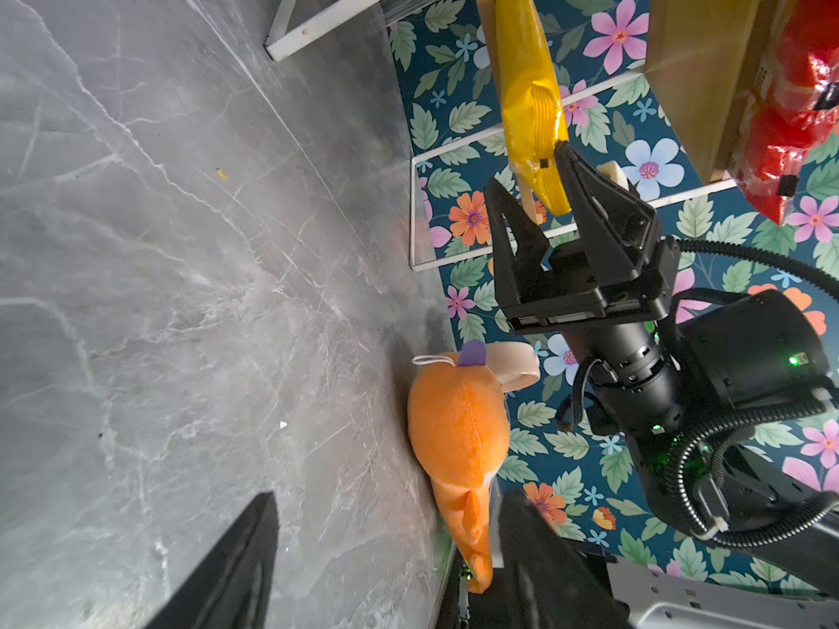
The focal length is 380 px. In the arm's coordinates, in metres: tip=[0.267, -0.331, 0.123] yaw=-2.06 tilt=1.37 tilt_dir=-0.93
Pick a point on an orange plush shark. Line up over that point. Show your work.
Orange plush shark: pixel (459, 423)
Spot straight below the gripper: (101, 539)
Offset right in the picture ≈ 0.225 m
Offset up in the picture ≈ 0.095 m
Picture right, in the arm's axes = (cos(yaw), sin(yaw)) = (cos(-2.06), sin(-2.06)) = (-0.470, -0.883)
Picture up, in the arm's axes = (-sin(yaw), cos(yaw)) = (0.883, -0.470)
Move = offset right × picture right + offset up × picture up = 0.225 × (-0.470, -0.883) + 0.095 × (0.883, -0.470) = (-0.022, -0.243) m
Goal = tip + move = (0.267, -0.331) + (-0.022, -0.243) = (0.245, -0.574) m
Distance to move = √((-0.022)² + (-0.243)²) = 0.244 m
Lined up already (within 0.02 m)? 0.244 ≥ 0.02, so no
